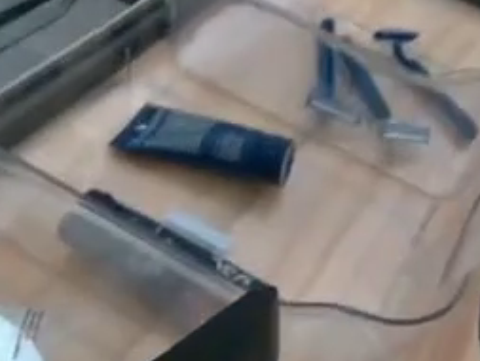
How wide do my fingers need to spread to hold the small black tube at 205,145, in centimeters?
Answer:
3.0 cm
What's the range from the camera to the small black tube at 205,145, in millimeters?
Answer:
350 mm
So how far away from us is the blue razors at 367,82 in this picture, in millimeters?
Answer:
444 mm
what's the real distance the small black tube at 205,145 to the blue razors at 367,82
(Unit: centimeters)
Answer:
14.6 cm
